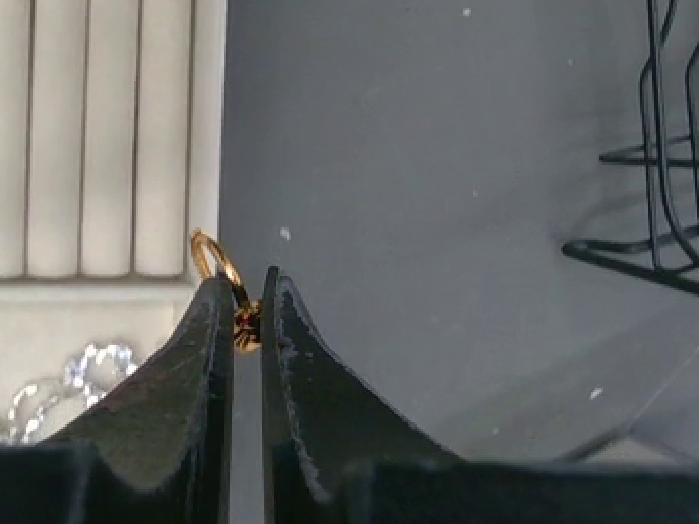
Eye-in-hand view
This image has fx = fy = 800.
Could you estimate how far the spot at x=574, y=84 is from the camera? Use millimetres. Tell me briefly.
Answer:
The depth is 320 mm.
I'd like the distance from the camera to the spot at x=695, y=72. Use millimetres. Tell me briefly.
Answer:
Depth: 344 mm.
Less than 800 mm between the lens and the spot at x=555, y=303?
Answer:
Yes
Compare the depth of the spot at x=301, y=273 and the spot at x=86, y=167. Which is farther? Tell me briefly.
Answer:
The spot at x=301, y=273, by depth.
